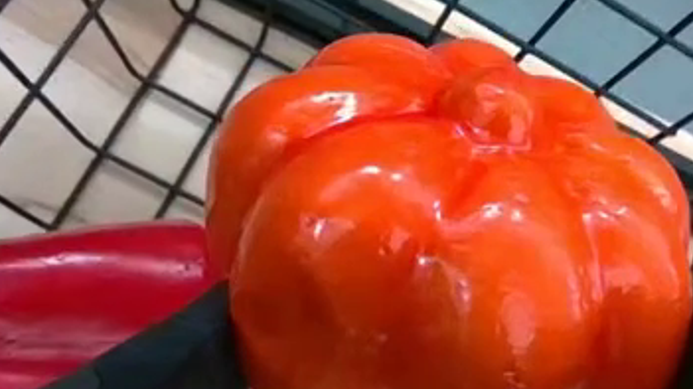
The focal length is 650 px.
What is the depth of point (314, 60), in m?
0.111
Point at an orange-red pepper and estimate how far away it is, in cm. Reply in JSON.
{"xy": [451, 222], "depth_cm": 8.1}
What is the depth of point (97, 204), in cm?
20.5
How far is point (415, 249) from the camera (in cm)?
8.0
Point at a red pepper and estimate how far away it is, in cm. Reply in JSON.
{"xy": [6, 309], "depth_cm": 13.3}
